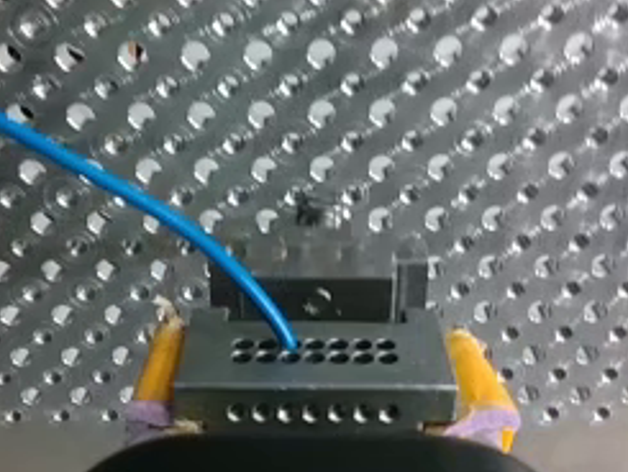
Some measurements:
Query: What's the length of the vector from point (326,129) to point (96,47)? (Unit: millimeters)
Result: 78 mm
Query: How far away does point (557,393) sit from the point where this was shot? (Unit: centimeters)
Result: 31.1 cm
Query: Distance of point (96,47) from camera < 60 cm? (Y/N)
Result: Y
